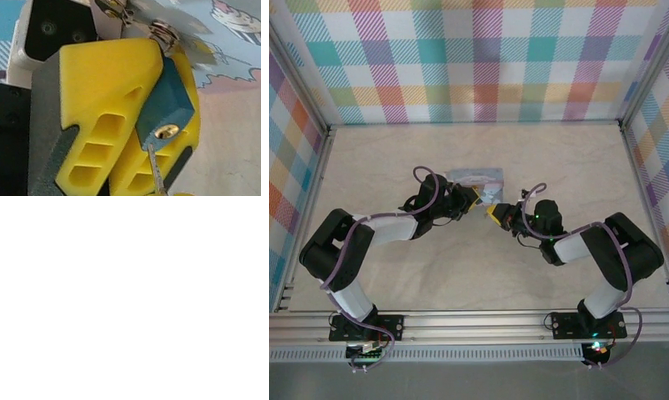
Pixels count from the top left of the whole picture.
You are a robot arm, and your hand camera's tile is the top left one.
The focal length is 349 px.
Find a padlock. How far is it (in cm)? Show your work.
Location: (169, 100)
Edge pixels: (146, 99), (191, 118)
Size in the image = √((191 − 146)² + (118 − 99)²) = 49 px
Real size ≈ 1.6 cm
Distance = focal length × real size ÷ size in the image = 349 × 1.6 ÷ 49 = 11.4 cm
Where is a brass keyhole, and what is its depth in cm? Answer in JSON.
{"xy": [165, 132], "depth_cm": 11.6}
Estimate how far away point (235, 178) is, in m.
0.32
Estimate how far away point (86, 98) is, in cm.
11.0
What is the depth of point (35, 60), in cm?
18.3
